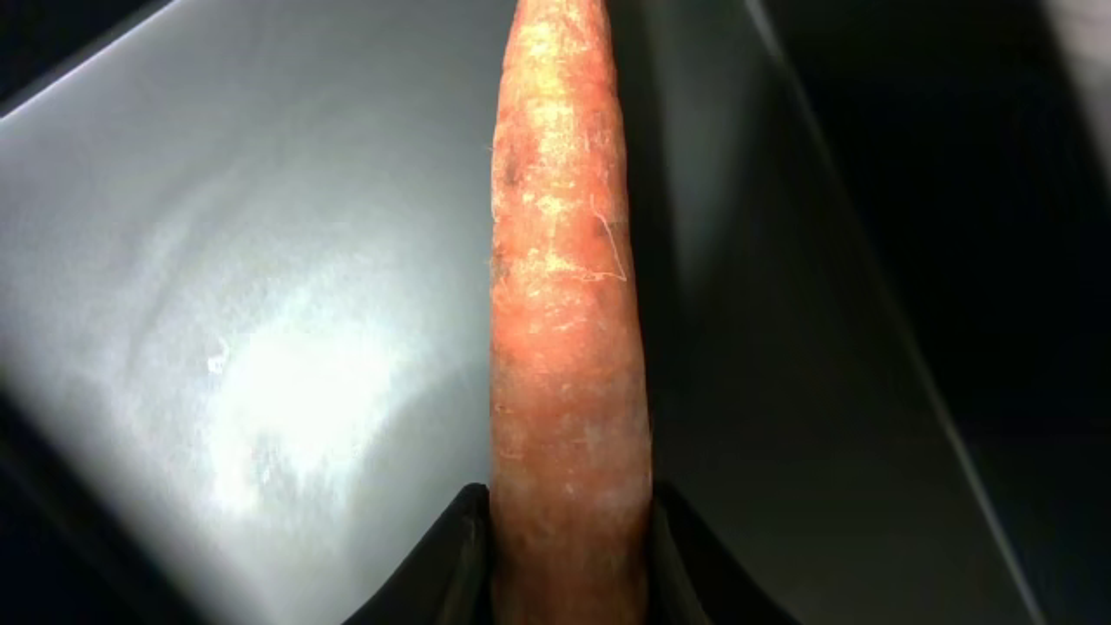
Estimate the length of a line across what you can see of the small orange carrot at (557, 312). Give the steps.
Real size ≈ 2.1 cm
Endpoints: (492, 312), (637, 312)
Size in the image = 637 - 492 = 145 px
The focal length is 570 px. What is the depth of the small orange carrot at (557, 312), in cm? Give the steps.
Distance from the camera = focal length * real size / size in the image = 570 * 2.1 / 145 = 8.3 cm
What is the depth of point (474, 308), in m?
0.108
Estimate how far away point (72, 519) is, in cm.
11.4
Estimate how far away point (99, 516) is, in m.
0.115
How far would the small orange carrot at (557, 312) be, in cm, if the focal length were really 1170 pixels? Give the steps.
Distance from the camera = focal length * real size / size in the image = 1170 * 2.1 / 145 = 16.9 cm
